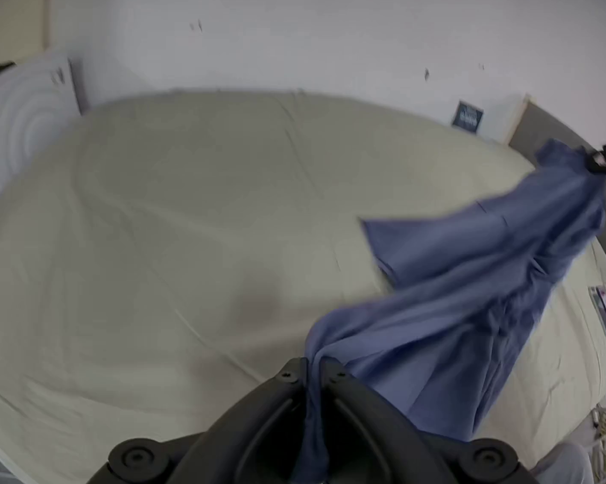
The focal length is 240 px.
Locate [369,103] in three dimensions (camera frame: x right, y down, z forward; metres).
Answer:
(0.280, -0.604, 0.923)

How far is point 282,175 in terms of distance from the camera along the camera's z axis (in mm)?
427

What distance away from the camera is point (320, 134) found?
1.971 ft

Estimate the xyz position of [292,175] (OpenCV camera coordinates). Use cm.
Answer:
(-1.9, -12.1, 43.1)

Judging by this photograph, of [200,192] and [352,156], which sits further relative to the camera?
[352,156]

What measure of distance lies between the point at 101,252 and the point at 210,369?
0.783ft

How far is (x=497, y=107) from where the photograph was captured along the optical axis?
87.0 centimetres

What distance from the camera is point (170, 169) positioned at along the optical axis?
0.42 metres

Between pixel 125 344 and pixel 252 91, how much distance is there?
995 millimetres

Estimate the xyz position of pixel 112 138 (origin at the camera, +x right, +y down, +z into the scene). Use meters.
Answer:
(-0.564, -0.315, 0.538)

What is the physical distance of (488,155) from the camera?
77.5cm

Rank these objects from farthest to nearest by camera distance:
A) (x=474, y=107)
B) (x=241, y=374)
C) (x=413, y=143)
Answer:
1. (x=474, y=107)
2. (x=413, y=143)
3. (x=241, y=374)

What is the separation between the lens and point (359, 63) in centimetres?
80.6

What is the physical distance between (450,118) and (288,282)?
47.22 inches

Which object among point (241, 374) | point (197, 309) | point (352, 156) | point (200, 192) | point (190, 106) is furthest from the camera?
point (190, 106)

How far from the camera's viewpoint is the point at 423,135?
75.8cm

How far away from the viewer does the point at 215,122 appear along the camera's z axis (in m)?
0.61

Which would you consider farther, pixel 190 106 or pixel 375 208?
pixel 190 106

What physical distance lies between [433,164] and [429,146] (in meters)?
0.17

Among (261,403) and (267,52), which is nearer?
(261,403)

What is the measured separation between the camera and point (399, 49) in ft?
2.46

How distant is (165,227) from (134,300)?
11.7 cm

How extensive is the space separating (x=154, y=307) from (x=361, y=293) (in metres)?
0.24
